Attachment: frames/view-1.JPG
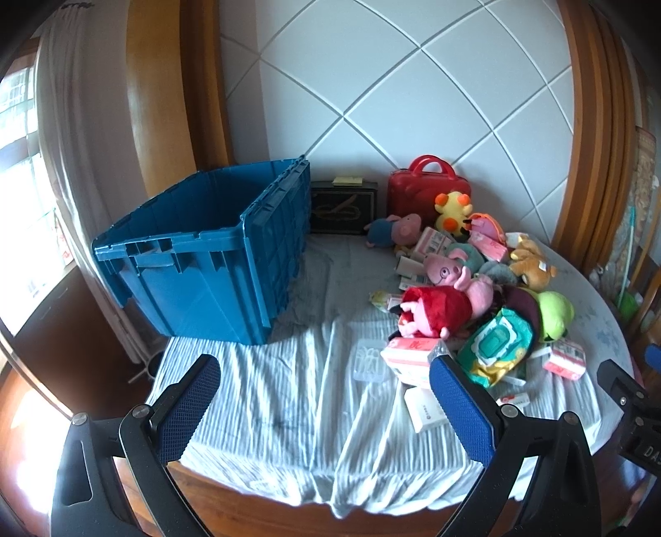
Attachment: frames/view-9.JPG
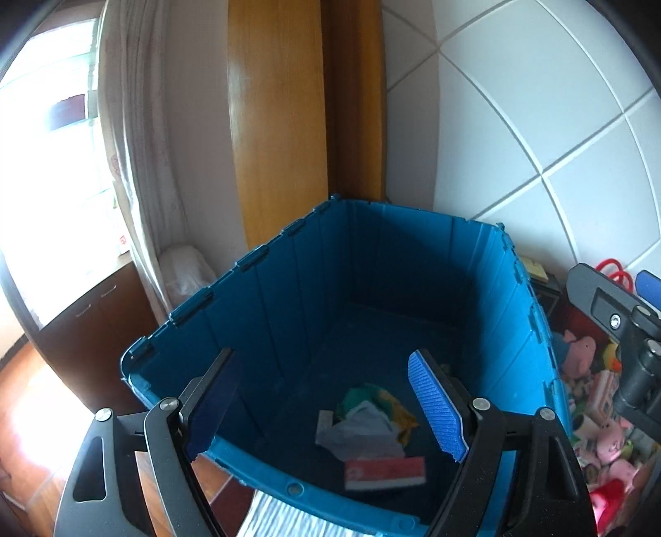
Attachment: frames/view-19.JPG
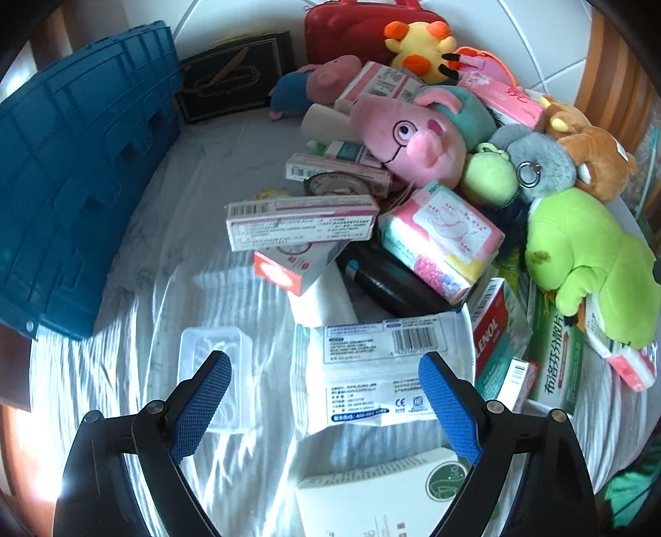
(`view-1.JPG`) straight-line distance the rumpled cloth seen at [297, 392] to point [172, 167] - 94.4cm
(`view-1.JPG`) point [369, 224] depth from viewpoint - 90.2cm
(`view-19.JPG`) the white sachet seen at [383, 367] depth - 13.6cm
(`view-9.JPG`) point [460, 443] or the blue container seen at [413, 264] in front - Point [460, 443]
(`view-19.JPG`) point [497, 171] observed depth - 19.5cm
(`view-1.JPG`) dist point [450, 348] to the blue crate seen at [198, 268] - 47.6cm
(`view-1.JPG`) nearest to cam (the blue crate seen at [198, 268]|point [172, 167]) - The blue crate seen at [198, 268]
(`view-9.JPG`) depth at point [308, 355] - 54.5cm
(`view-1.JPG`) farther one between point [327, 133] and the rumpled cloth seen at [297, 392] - Point [327, 133]
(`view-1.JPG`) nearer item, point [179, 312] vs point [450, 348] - Point [450, 348]
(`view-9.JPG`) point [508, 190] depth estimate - 51.8cm
